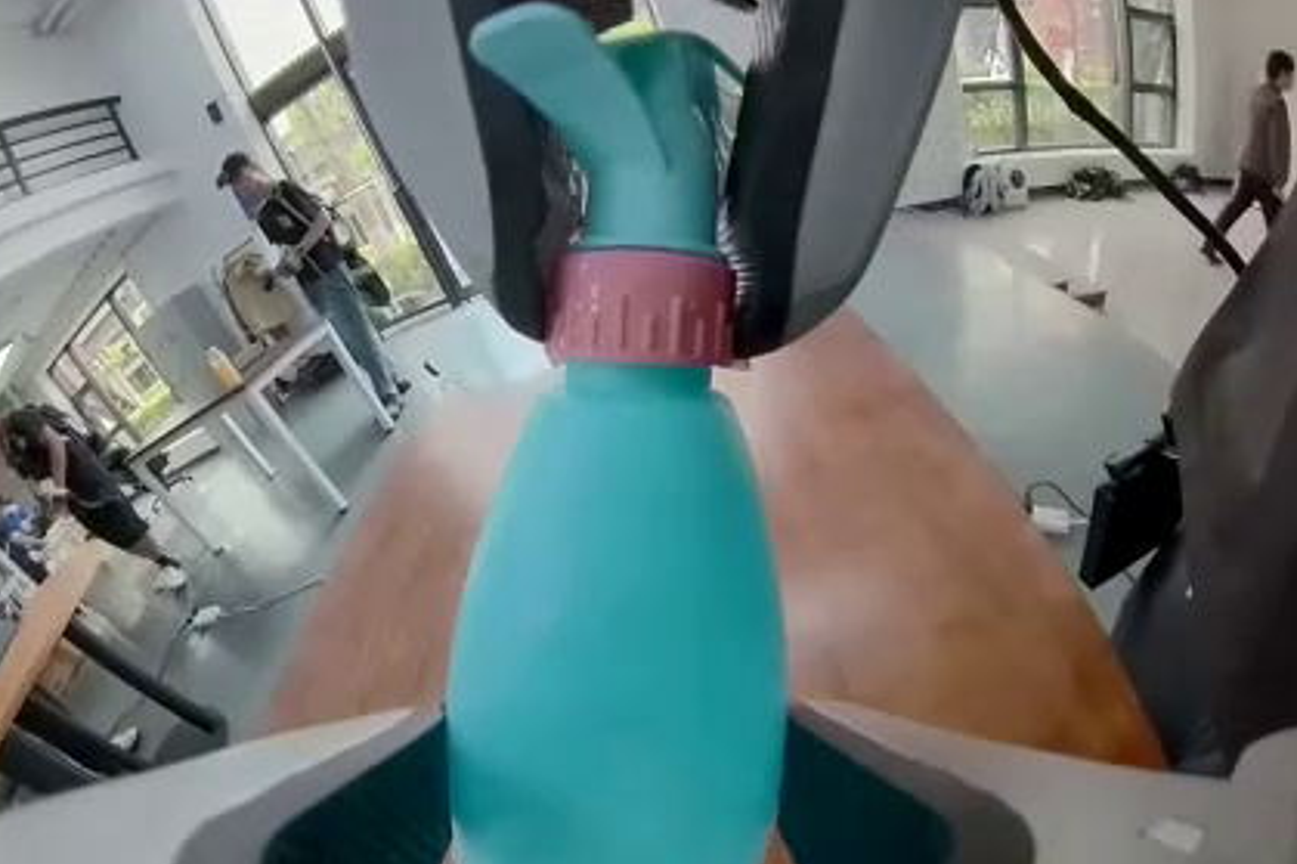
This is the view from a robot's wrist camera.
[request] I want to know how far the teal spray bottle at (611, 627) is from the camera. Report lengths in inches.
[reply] 2.5 in
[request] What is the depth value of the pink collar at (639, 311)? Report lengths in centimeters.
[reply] 6.2 cm
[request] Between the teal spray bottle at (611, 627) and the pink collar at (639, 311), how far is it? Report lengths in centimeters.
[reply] 4.4 cm
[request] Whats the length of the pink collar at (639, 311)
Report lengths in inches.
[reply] 1.0 in
